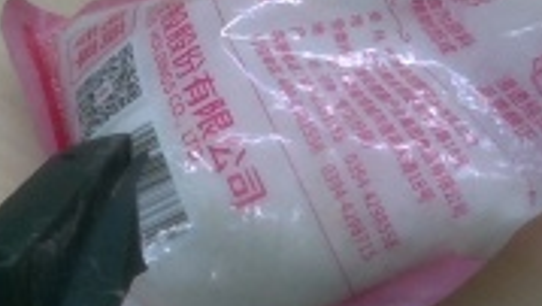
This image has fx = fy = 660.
Out of pixel (522, 246) and pixel (252, 25), which is closer in? Pixel (252, 25)
How far is pixel (340, 43) from where the picture was taken, in mm? 160mm
Tell me which of pixel (22, 304) and pixel (243, 128) is more distant from the lens. Pixel (243, 128)
Quick one: depth of pixel (110, 95), in mm? 164mm
Could you estimate how far pixel (307, 125) is from the camera, in mm? 144mm
Kindly provide the distance between pixel (307, 125) and pixel (340, 43). I need it in mm. 28mm
What is the Euclidean distance between pixel (22, 304) and pixel (110, 95), in mm? 103mm
